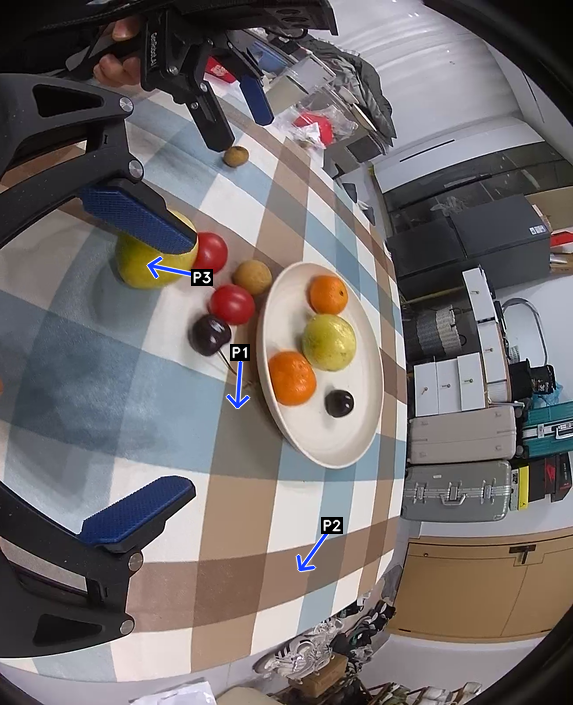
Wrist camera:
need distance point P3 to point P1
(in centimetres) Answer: 12.5
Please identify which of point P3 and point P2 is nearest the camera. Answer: point P3
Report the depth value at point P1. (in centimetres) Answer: 21.1
